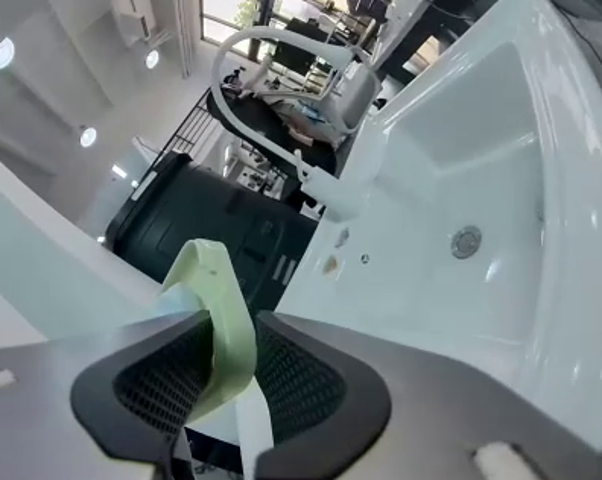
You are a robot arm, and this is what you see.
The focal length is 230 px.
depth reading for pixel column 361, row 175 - 0.478 m
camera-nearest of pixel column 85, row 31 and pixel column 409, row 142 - pixel column 409, row 142
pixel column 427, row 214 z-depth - 0.441 m
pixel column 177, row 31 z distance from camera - 3.652 m
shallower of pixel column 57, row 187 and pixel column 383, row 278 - pixel column 383, row 278
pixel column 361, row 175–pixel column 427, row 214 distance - 0.152 m
